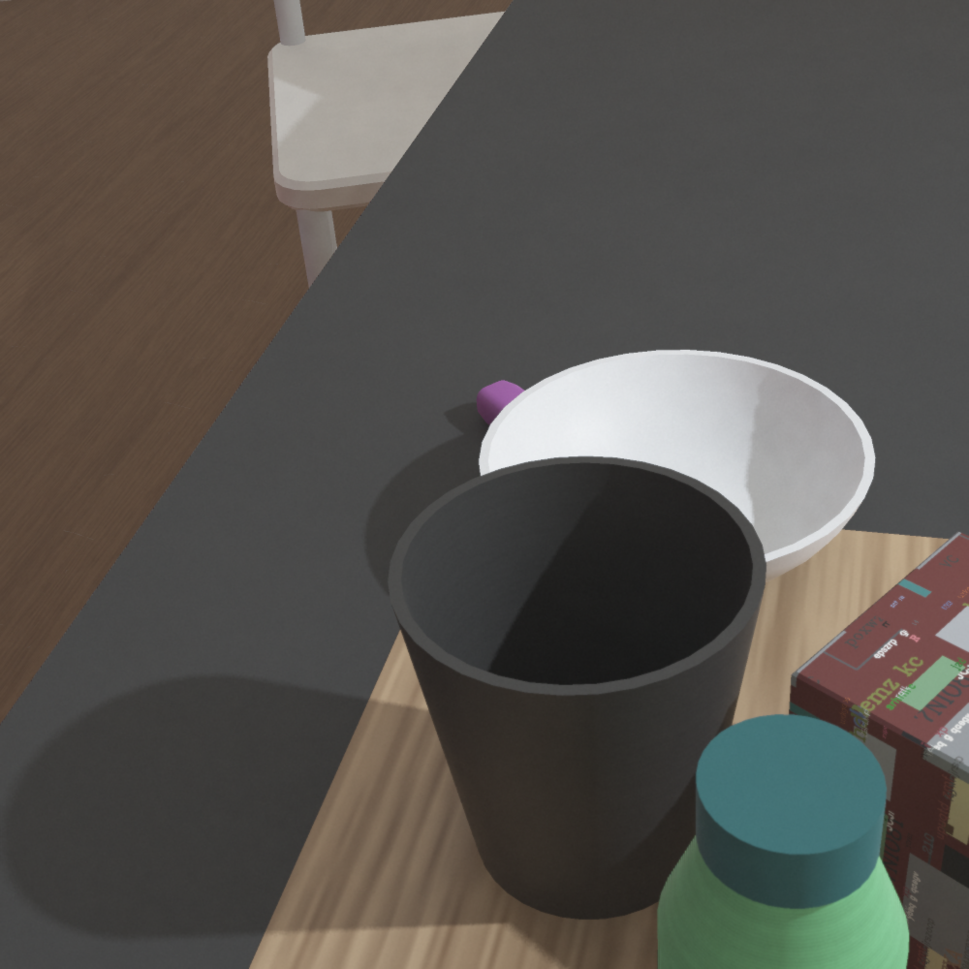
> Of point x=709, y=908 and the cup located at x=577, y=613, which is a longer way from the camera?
The cup located at x=577, y=613.
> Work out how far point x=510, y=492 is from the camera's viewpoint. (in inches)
Approx. 14.3 inches.
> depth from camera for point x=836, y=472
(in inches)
Approx. 18.2 inches.
